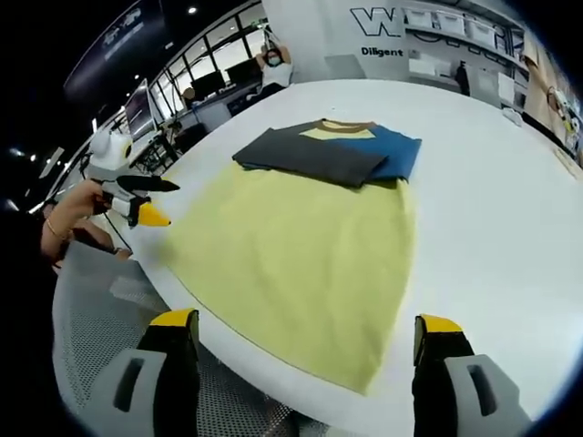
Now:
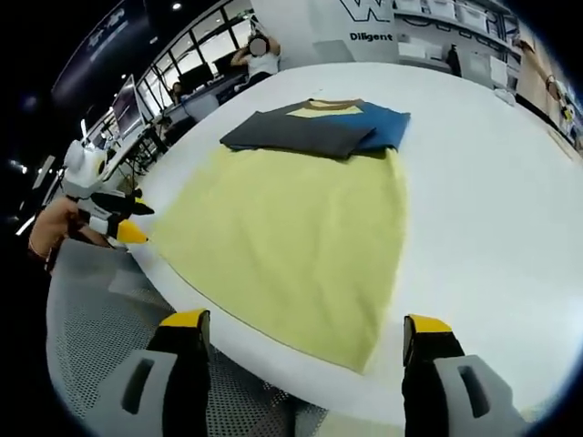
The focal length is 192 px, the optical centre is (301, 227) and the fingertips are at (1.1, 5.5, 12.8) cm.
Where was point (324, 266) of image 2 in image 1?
[334, 296]
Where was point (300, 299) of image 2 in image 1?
[308, 326]
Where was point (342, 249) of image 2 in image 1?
[352, 281]
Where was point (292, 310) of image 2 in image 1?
[300, 336]
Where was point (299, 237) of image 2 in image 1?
[310, 267]
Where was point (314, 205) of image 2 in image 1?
[325, 233]
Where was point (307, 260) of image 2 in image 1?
[317, 288]
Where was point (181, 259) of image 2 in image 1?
[192, 275]
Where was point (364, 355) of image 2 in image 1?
[366, 379]
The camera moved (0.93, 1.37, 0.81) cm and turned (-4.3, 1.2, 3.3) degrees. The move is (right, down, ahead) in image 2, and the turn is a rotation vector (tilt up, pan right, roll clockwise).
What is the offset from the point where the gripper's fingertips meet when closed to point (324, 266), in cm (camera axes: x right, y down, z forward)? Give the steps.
Match in image 1: (334, 296)
Lens distortion: too large to triangulate
Depth by eye ~ 17.7 cm
Right of the camera = (x - centre x) * depth / focal length = (324 - 301) * 17.7 / 192 = 2.1 cm
Down from the camera = (y - centre y) * depth / focal length = (266 - 227) * 17.7 / 192 = 3.6 cm
Offset = (right, down, depth) - fingertips = (2.1, 3.6, 17.7) - (1.1, 5.5, 12.8) = (1.0, -1.9, 4.9) cm
Between the fingers? no
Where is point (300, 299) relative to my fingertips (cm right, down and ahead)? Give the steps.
Match in image 1: (308, 326)
Lens distortion: small
Corrected for the turn = (308, 326) rotated by (4.3, -1.2, -3.3) degrees = (309, 308)
Disparity in x = 309 - 300 = 9 px, too small to triangulate
Depth by eye ~ 16.3 cm
Right of the camera ~ -0.2 cm
Down from the camera ~ 6.4 cm
Offset = (right, down, depth) - fingertips = (-0.2, 6.4, 16.3) - (1.1, 5.5, 12.8) = (-1.3, 0.9, 3.5) cm
Between the fingers? no
